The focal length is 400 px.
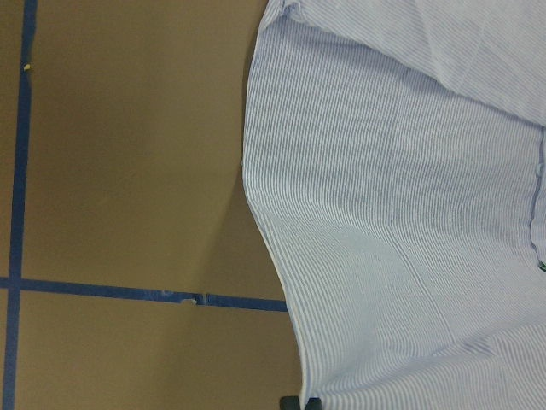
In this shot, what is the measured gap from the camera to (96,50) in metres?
0.315

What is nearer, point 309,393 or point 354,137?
point 309,393

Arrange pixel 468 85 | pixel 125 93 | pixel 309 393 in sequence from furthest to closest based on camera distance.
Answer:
pixel 468 85 > pixel 125 93 > pixel 309 393

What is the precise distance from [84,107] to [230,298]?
199mm

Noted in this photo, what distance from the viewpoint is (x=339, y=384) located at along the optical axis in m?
0.211

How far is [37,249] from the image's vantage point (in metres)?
0.327

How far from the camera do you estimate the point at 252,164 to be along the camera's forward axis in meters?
0.333

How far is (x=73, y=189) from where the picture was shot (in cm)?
32.5

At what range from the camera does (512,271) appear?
0.366 m

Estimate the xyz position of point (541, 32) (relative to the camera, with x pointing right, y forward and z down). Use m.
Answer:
(0.233, 0.342, -0.152)

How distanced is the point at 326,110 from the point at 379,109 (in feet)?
0.151

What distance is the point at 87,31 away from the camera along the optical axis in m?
0.313

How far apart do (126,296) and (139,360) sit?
0.058 m

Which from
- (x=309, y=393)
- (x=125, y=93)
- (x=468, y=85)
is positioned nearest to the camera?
(x=309, y=393)

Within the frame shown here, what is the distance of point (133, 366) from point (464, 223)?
0.320 m

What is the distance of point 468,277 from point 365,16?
0.243m

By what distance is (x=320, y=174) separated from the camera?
0.339 meters

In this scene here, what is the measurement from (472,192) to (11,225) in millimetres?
394

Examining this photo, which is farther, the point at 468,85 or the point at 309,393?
the point at 468,85

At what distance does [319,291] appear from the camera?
226 mm

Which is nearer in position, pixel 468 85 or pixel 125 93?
pixel 125 93

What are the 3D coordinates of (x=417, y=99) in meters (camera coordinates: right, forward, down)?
(0.124, 0.341, -0.093)

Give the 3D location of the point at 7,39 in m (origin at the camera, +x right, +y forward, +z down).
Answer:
(-0.209, 0.309, -0.131)
